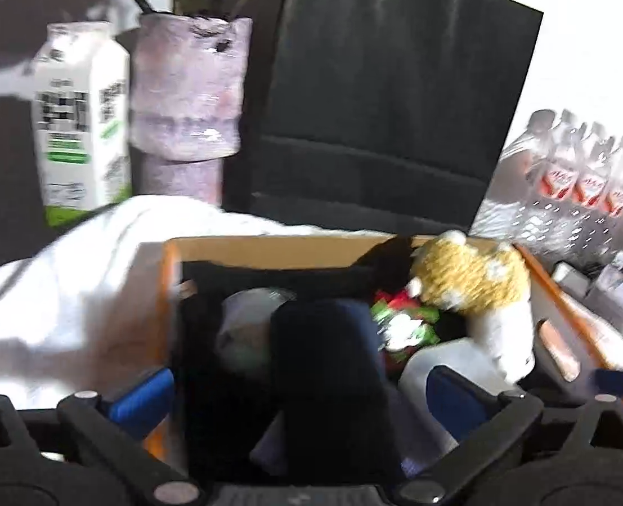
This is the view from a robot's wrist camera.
1. Is the black paper bag at x=390, y=99 or point x=328, y=428 the nearer one? Return JSON.
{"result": "point x=328, y=428"}
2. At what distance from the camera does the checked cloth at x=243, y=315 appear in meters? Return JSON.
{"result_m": null}
3. Estimate depth: the milk carton. I need it in meters. Return JSON.
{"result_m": 0.327}
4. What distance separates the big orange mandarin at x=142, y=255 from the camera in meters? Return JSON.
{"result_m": null}
